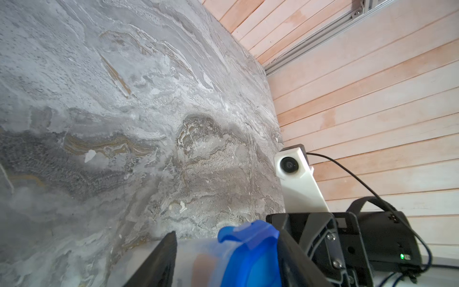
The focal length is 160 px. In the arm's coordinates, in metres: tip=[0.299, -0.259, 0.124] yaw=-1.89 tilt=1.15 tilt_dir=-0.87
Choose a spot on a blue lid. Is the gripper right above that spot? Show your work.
Blue lid: pixel (260, 260)
Going straight down, the gripper lands at: (138, 232)
Offset right in the picture ≈ 0.013 m
Offset up in the picture ≈ -0.011 m
Picture right, in the arm's axes = (cos(yaw), sin(yaw)) = (cos(-1.89), sin(-1.89)) = (-0.314, -0.949)
Picture up, in the arm's axes = (-sin(yaw), cos(yaw)) = (0.949, -0.314)
Move = offset right × picture right + offset up × picture up = 0.013 × (-0.314, -0.949) + (-0.011) × (0.949, -0.314) = (-0.015, -0.009) m
Goal = tip + move = (0.299, -0.259) + (-0.015, -0.009) = (0.284, -0.268) m
Length of the move = √((-0.015)² + (-0.009)²) = 0.017 m
Lined up (within 0.02 m)? 0.017 < 0.02, so yes
